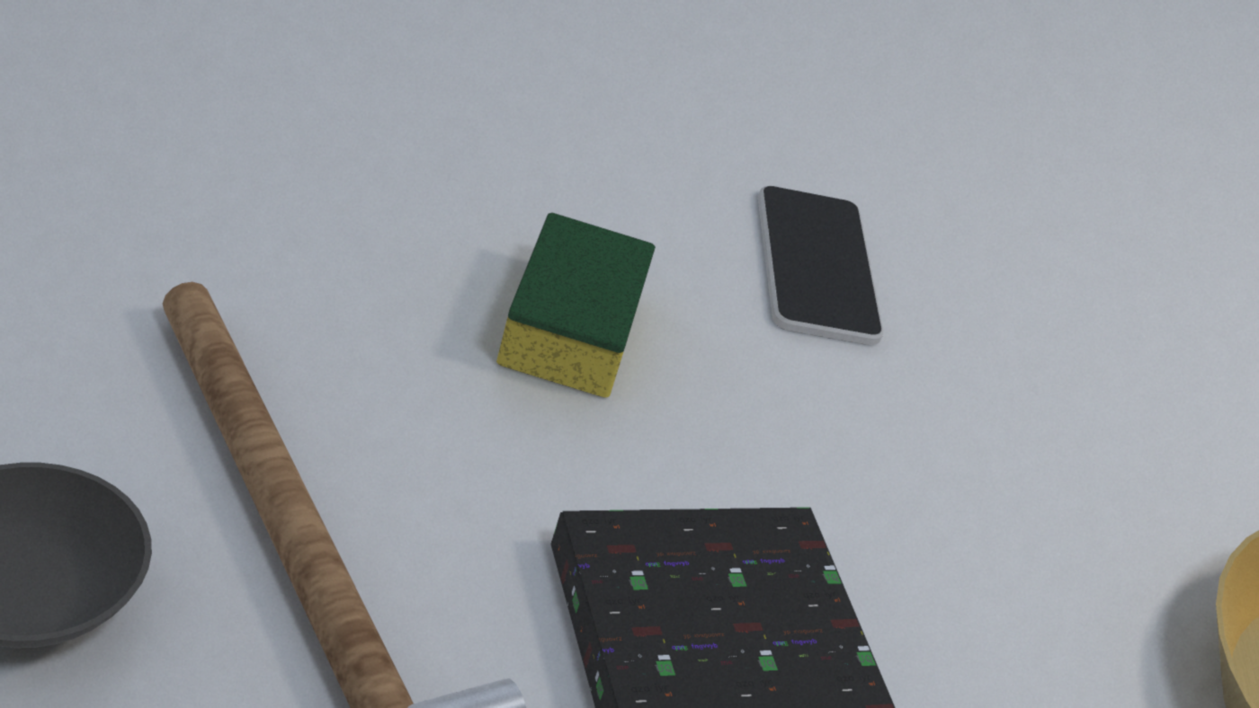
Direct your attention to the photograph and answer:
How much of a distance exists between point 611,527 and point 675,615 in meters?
0.059

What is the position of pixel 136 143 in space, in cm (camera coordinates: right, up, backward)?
(-29.3, 12.5, -102.7)

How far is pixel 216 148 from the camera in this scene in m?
1.042

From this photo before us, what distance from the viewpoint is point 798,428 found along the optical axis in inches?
38.34

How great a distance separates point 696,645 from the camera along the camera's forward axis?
31.55 inches

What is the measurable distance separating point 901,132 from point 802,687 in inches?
22.16

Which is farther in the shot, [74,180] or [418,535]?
[74,180]

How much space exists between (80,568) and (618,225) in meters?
0.425

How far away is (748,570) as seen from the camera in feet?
2.776

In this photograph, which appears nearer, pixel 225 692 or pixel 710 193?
pixel 225 692

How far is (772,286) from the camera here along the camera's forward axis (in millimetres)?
1058

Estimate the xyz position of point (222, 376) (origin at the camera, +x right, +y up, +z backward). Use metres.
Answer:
(-0.203, -0.011, -0.861)

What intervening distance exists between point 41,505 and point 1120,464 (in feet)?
1.980

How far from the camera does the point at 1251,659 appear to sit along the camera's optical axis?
913mm

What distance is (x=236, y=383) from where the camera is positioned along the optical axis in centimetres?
85.8

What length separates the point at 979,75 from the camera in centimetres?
134.4

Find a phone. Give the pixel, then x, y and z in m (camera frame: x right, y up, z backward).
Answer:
[818,266], at (0.119, 0.055, -1.083)

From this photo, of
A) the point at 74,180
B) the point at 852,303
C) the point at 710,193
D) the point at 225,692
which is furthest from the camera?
the point at 710,193
